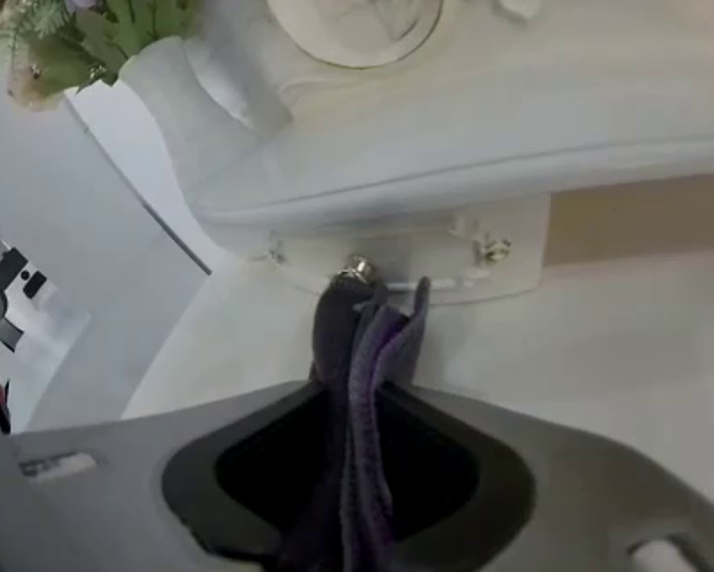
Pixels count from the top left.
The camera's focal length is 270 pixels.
Compare the point at (274, 150) with the point at (574, 132): which one is closer to the camera?
The point at (574, 132)

The point at (272, 324) is how far from the camera in m?
0.194 meters

camera to the point at (214, 333) distance pls
[m]
0.214 meters

Depth to the point at (498, 194), please. [m]
0.070 meters

From the camera, how far is the point at (208, 15) in m?
0.143 meters

quick q: the point at (221, 132) under 0.08 meters from the cam? Write 1 for yes and 0 for no.
0

